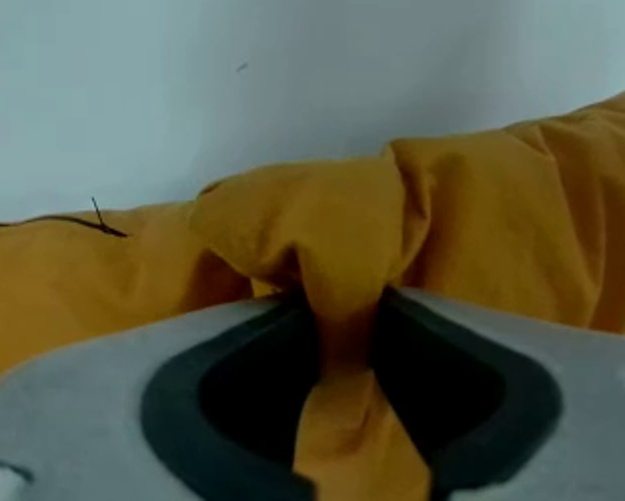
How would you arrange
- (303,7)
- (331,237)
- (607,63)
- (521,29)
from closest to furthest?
(331,237), (303,7), (521,29), (607,63)

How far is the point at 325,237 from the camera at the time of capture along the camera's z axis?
10.1 centimetres

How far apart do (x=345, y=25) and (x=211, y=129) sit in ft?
0.47

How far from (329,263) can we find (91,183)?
275mm

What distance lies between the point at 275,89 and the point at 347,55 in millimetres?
65

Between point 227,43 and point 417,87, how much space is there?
168 mm

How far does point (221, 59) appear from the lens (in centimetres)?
19.4

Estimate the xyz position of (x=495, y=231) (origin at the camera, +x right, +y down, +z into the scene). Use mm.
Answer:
(76, -4, 115)

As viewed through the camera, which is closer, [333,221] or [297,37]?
[333,221]

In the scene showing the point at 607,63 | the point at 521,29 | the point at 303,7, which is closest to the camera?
the point at 303,7

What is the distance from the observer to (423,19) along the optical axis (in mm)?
183

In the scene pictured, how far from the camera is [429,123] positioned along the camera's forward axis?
26.1 cm

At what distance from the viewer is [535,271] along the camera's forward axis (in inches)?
4.66

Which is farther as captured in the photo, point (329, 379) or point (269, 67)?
point (269, 67)

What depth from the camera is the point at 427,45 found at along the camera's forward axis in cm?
20.1

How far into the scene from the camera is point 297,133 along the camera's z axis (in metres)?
0.25

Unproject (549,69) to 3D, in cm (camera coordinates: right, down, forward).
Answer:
(26.2, -18.0, 22.9)

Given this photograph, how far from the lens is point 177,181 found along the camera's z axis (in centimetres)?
27.2

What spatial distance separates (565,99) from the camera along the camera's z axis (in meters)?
0.26

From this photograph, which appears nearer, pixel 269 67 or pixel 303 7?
pixel 303 7

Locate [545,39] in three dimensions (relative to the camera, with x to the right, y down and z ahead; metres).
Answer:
(0.241, -0.199, 0.202)

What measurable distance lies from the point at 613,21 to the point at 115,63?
53.6 centimetres
